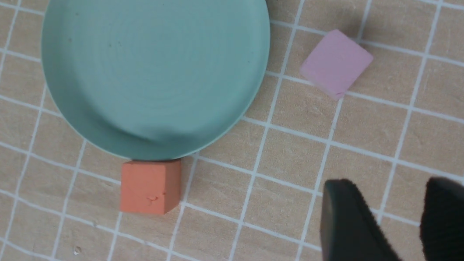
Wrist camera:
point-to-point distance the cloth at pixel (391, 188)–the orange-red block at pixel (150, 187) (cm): 18
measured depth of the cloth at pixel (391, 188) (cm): 29
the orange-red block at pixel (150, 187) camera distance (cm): 29
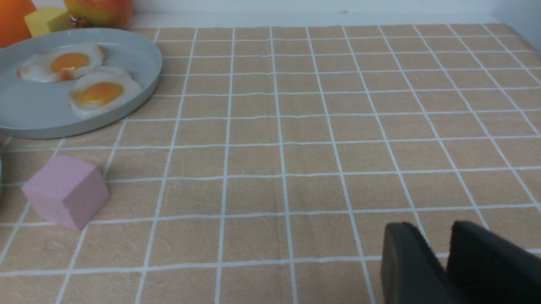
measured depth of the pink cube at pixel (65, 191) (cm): 25
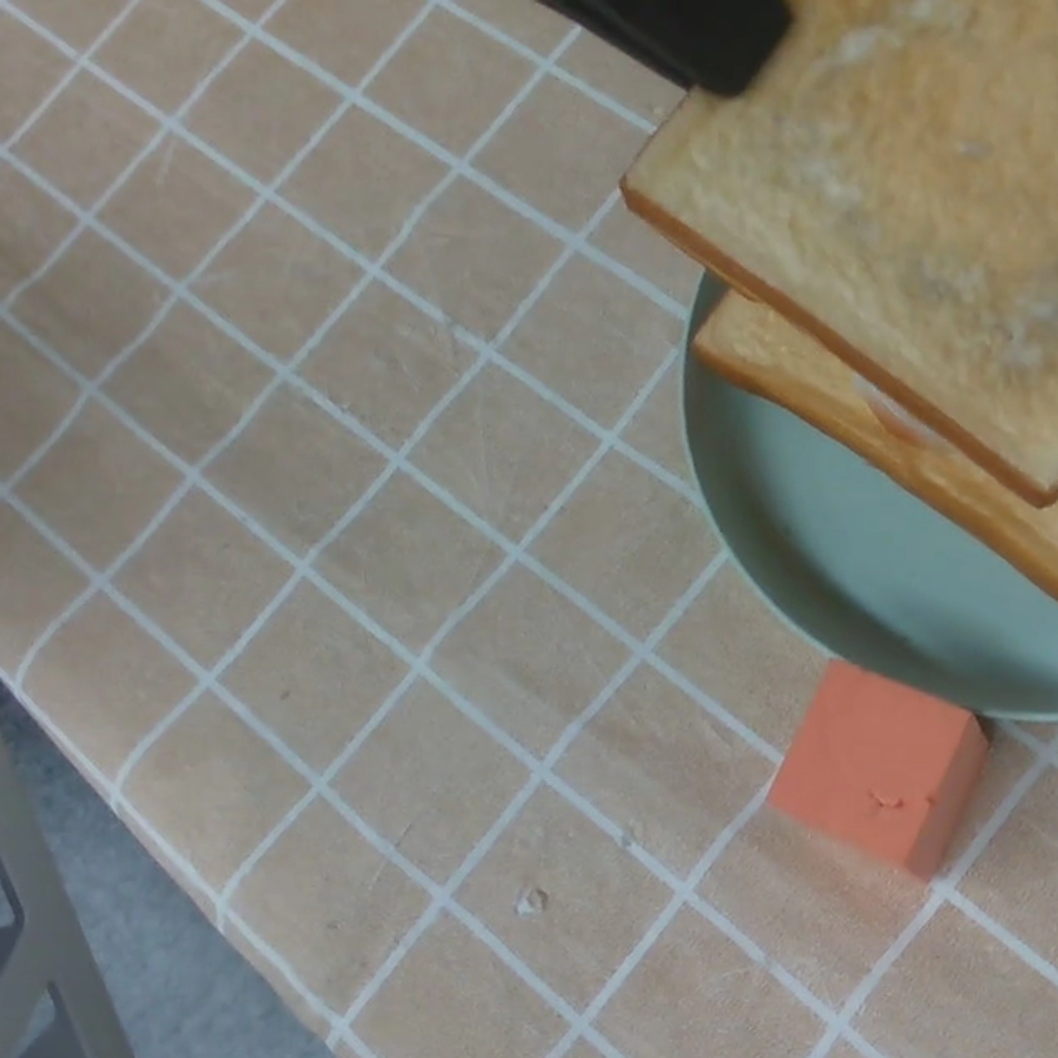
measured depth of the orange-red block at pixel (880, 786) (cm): 32
